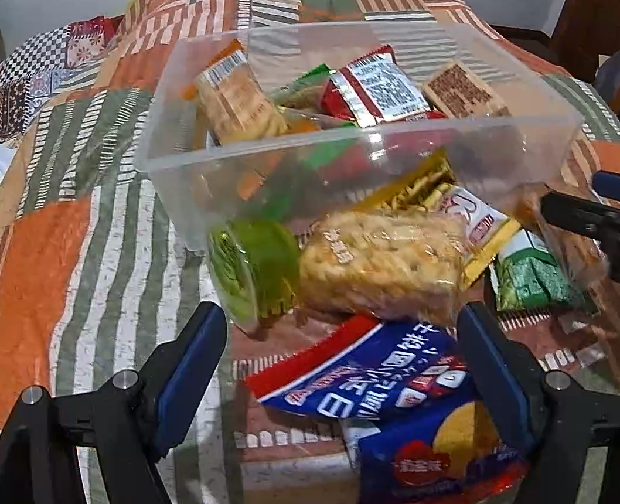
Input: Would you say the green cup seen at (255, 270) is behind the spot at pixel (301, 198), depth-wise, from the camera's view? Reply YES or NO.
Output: NO
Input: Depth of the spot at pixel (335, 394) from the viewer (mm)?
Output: 113 mm
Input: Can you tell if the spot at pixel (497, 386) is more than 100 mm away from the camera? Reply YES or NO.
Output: NO
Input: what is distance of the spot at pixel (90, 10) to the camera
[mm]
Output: 1043 mm
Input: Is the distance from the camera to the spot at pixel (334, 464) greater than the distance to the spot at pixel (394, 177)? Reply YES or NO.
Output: NO
